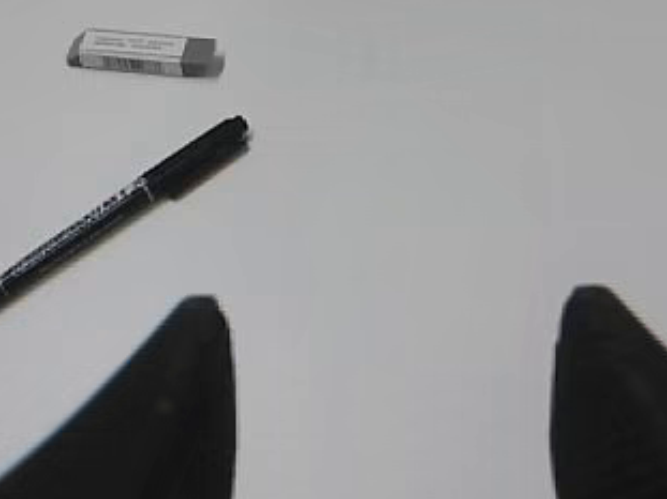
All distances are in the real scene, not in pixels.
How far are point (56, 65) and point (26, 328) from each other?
0.417 ft

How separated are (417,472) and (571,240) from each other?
0.105 meters

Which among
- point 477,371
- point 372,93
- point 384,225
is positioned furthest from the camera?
point 372,93

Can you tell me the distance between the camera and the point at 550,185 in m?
0.403

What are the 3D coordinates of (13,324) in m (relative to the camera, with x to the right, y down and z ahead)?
(-0.112, 0.026, 0.388)

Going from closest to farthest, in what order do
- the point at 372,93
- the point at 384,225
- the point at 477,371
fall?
the point at 477,371 < the point at 384,225 < the point at 372,93

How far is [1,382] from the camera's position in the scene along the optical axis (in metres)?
0.376

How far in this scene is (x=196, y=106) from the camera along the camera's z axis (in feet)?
1.438

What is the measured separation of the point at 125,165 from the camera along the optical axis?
1.388ft

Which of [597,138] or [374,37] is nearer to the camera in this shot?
[597,138]

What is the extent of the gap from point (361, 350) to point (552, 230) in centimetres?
8.6

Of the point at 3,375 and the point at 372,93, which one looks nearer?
the point at 3,375

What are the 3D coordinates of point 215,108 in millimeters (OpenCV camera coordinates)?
(-49, -59, 437)

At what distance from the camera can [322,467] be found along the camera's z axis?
0.350 meters

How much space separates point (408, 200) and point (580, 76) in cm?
9.6

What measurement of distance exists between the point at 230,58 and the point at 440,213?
0.396 ft

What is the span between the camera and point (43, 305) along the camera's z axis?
391mm

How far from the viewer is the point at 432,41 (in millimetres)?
449

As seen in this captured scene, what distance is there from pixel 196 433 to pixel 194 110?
34.6 centimetres

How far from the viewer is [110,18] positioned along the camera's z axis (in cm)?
47.0

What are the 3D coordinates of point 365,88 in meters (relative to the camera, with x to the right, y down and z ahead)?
(0.013, -0.067, 0.437)

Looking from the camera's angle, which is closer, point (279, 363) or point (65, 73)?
point (279, 363)

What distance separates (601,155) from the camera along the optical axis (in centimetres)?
40.9
